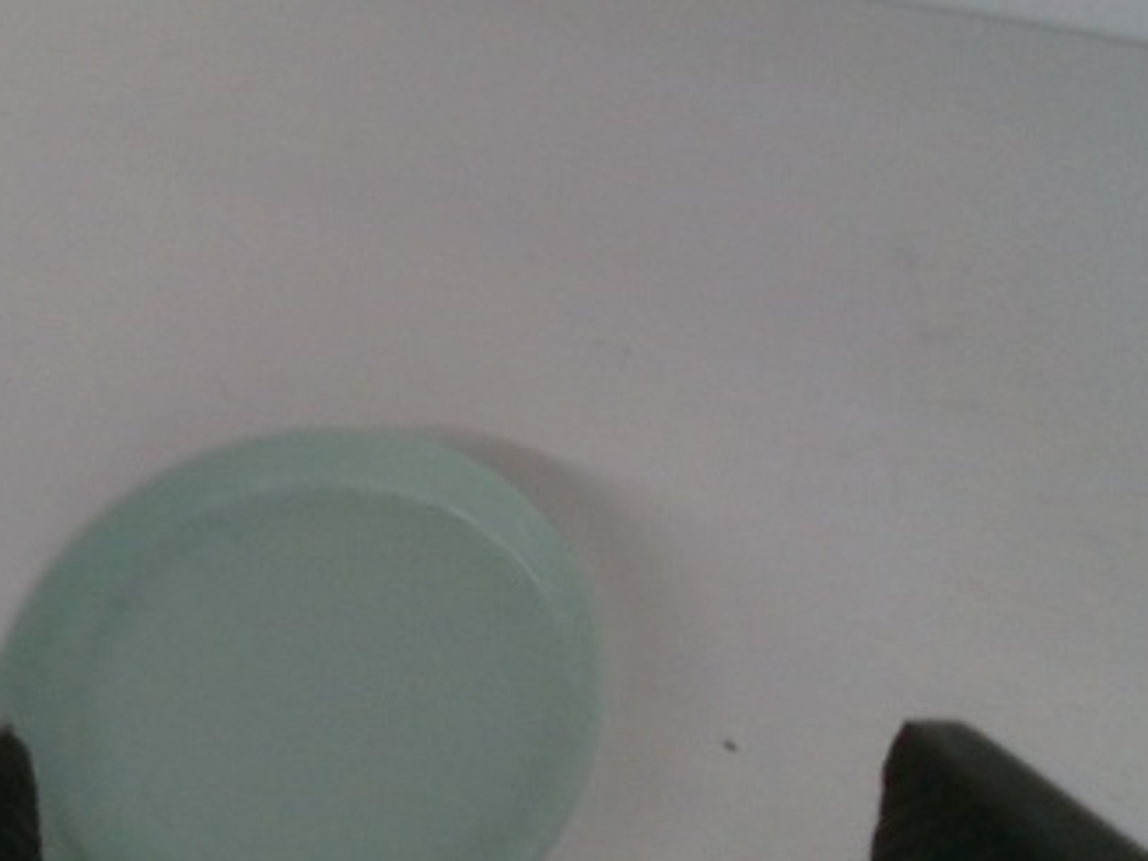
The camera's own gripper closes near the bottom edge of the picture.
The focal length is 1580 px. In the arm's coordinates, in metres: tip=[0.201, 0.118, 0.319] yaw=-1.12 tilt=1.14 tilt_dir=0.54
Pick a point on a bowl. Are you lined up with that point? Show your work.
Bowl: at (306, 701)
Going straight down, the gripper lands: below the picture
Gap right in the picture ≈ -0.083 m
Gap up in the picture ≈ 0.214 m
Picture right, in the arm's axes = (cos(yaw), sin(yaw)) = (cos(-1.12), sin(-1.12)) = (0.436, -0.900)
Picture up, in the arm's axes = (-sin(yaw), cos(yaw)) = (0.900, 0.436)
Move = gap right × picture right + gap up × picture up = -0.083 × (0.436, -0.900) + 0.214 × (0.900, 0.436) = (0.156, 0.168) m
Target = tip + move = (0.201, 0.118) + (0.156, 0.168) = (0.357, 0.286) m
Distance to move = √(0.156² + 0.168²) = 0.229 m
Lined up (within 0.02 m)? 0.229 ≥ 0.02, so no
